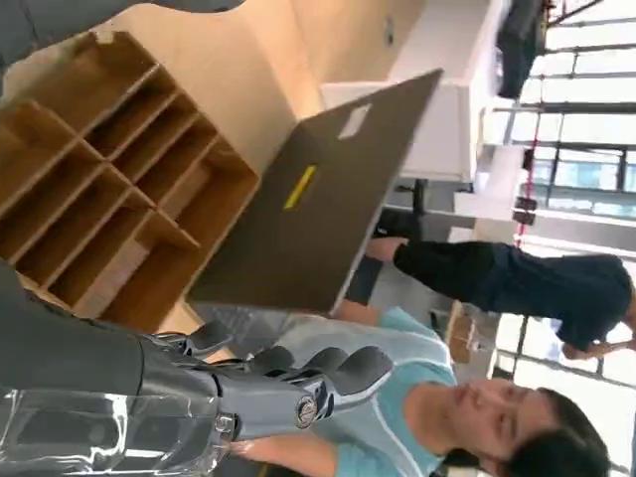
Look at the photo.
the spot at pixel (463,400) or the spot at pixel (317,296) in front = the spot at pixel (317,296)
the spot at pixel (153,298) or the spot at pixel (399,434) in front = the spot at pixel (153,298)
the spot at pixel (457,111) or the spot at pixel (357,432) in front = the spot at pixel (457,111)
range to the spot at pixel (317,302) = 15 in
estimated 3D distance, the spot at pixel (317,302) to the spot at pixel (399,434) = 23 in
